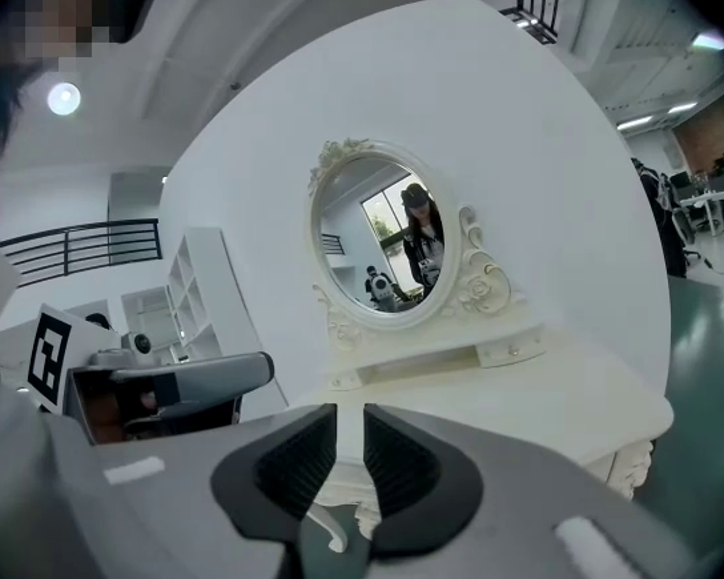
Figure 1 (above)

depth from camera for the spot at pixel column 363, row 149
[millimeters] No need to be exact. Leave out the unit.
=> 609
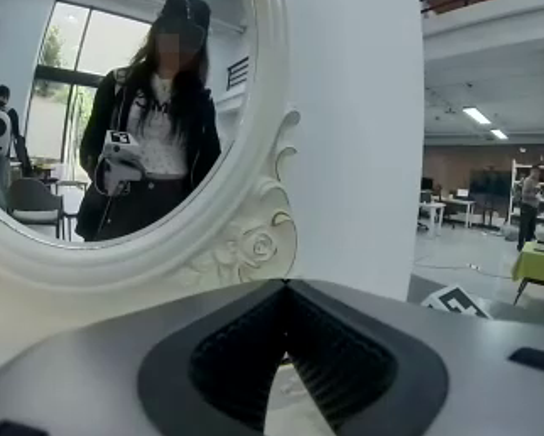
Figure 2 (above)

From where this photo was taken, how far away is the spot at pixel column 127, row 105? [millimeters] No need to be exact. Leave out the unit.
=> 298
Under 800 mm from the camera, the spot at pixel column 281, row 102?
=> yes
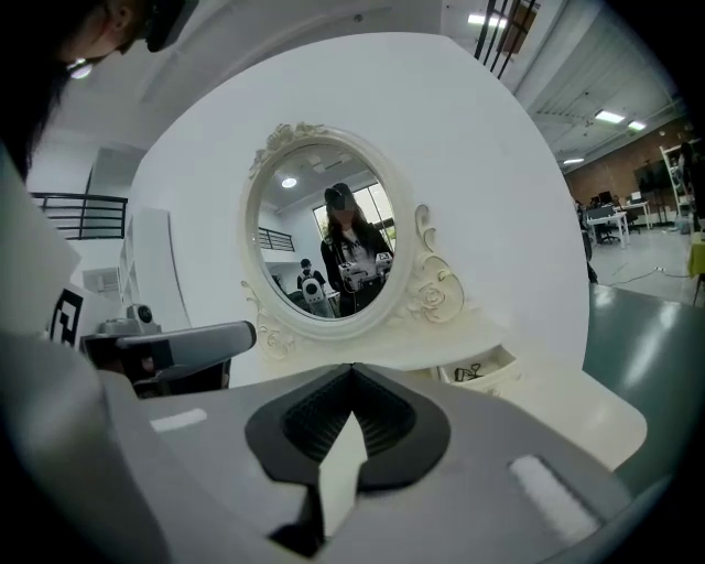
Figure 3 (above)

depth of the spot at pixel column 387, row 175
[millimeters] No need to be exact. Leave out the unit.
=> 383
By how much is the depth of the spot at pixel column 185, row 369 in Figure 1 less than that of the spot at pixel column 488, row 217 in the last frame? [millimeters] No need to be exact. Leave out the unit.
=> 266
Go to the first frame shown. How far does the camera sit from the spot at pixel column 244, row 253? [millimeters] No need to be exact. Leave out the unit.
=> 1108
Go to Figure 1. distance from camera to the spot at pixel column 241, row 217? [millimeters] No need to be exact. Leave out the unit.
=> 1072
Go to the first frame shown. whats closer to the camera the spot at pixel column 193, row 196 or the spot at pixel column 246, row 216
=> spot at pixel column 246, row 216
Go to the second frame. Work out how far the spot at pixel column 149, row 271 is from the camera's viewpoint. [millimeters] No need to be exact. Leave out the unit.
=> 329
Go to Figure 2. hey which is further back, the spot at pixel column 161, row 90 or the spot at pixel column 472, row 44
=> spot at pixel column 472, row 44
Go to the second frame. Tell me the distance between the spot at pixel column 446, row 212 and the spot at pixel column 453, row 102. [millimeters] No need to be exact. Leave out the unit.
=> 2316
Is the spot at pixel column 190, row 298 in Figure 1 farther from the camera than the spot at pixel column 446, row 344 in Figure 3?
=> yes
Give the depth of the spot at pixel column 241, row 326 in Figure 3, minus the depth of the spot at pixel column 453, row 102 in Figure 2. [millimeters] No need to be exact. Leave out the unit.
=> -3195
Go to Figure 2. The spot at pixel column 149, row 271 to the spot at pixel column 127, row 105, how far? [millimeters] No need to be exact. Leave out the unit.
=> 223
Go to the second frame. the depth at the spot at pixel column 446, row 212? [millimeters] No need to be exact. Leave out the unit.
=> 4644
